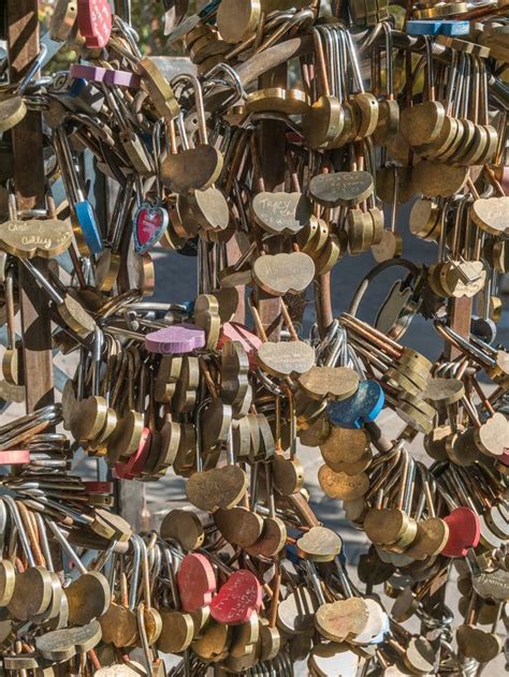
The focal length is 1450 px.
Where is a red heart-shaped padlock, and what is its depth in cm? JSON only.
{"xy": [237, 599], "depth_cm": 99.7}
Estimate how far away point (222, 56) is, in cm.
98.4
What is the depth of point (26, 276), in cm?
96.9
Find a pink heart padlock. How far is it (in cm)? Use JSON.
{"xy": [148, 225], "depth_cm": 93.2}
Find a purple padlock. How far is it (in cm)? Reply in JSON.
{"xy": [175, 339], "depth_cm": 93.4}
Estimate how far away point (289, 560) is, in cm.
107.9
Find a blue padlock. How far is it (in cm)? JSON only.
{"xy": [77, 196], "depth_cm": 96.2}
